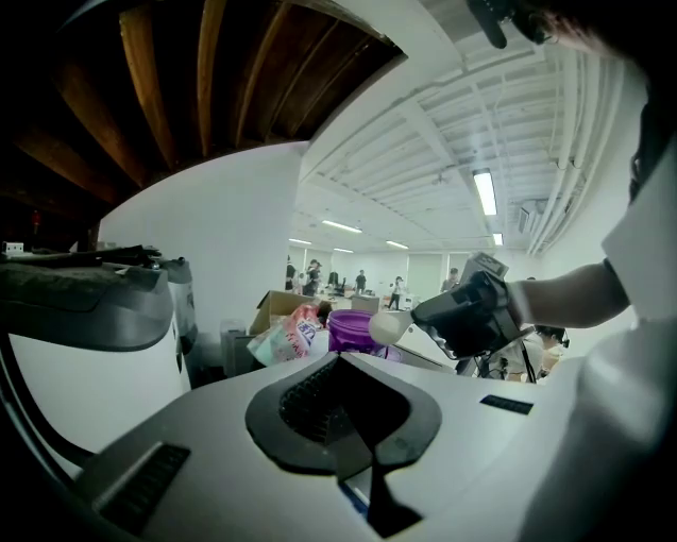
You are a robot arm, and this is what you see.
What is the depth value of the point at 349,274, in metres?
4.879 m or so.
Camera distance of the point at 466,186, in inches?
Roughly 64.0 in.
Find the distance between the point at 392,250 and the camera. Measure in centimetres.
Approximately 493.3 cm.
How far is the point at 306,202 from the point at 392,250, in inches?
Approximately 118.5 in.
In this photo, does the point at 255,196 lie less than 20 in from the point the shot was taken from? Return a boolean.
false
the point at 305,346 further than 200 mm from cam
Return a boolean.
true
